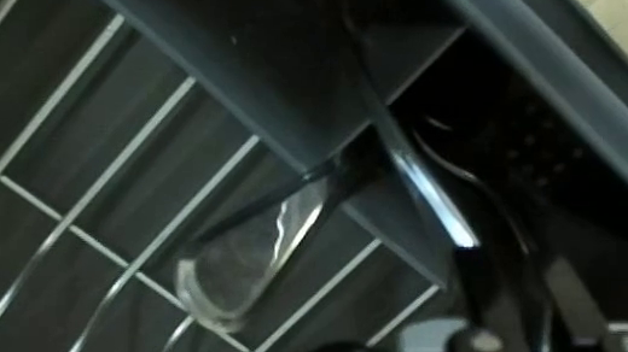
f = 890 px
### How far back from the lens is the caddy at [496, 12]? Give it in cm.
20.0 cm

### which one is more distant the point at [605, 263] or the point at [32, 152]
The point at [32, 152]

### 32 cm: is the point at [490, 305] farther than that from the camera?
No

### From this vantage point, how far off is the point at [627, 280]? Give it in cm.
25.2 cm

### please estimate depth for the point at [553, 13]
Give it in cm.
28.5 cm

### Which is the more faraway one, the point at [272, 335] or the point at [585, 91]?
The point at [272, 335]

### What is the Euclidean distance between the point at [605, 263] and the caddy at [496, 12]? Give it in cm.
9.7 cm

